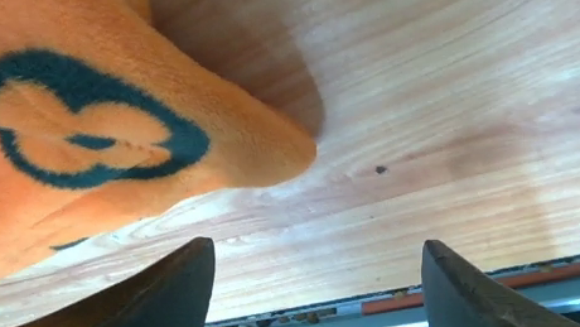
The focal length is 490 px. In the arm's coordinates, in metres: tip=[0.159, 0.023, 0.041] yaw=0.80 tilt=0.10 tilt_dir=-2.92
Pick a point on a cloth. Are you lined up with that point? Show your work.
Cloth: pixel (82, 125)
Spot straight below the gripper: (326, 186)
Offset right in the image ≈ -0.056 m
Offset up in the image ≈ 0.046 m
Image right, in the arm's axes = (cos(yaw), sin(yaw)) = (cos(0.80), sin(0.80)) = (0.697, 0.717)
Image up, in the arm's axes = (-sin(yaw), cos(yaw)) = (-0.717, 0.697)
Move = offset right × image right + offset up × image up = -0.056 × (0.697, 0.717) + 0.046 × (-0.717, 0.697) = (-0.072, -0.008) m
Target = tip + move = (0.159, 0.023) + (-0.072, -0.008) = (0.087, 0.015) m
Length of the move = √((-0.072)² + (-0.008)²) = 0.072 m
Lined up (within 0.02 m)? 0.072 ≥ 0.02, so no
